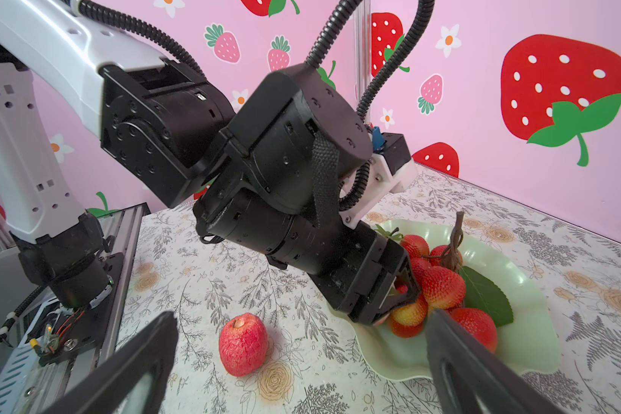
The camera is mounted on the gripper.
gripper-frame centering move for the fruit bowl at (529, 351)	0.209 metres to the right, then 0.147 metres down.
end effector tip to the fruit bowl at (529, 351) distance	0.267 metres.
